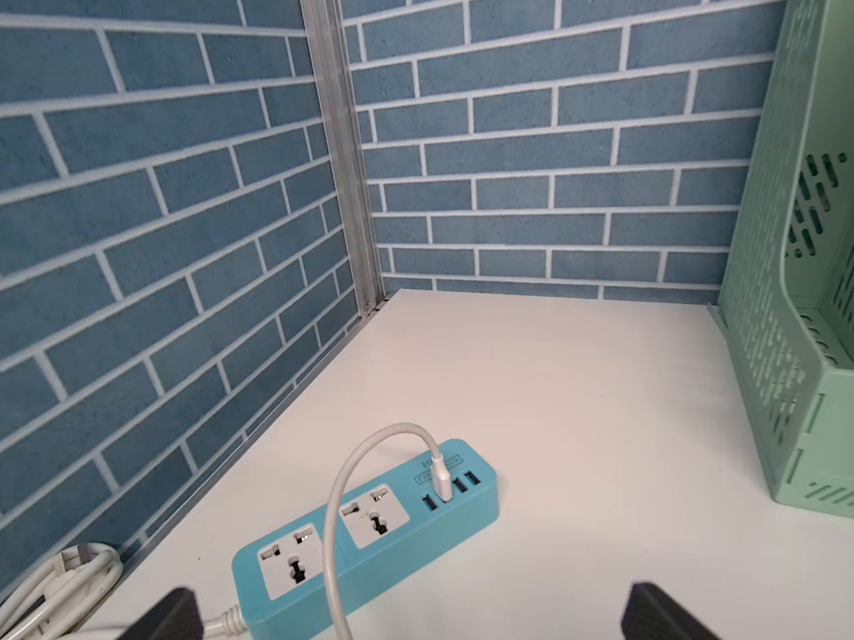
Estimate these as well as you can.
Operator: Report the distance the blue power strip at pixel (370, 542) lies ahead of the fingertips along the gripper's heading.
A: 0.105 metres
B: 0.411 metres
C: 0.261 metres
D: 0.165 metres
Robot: A
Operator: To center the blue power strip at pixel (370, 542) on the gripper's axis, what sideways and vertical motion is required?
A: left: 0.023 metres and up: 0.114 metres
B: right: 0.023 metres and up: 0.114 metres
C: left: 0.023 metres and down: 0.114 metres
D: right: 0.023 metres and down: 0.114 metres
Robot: C
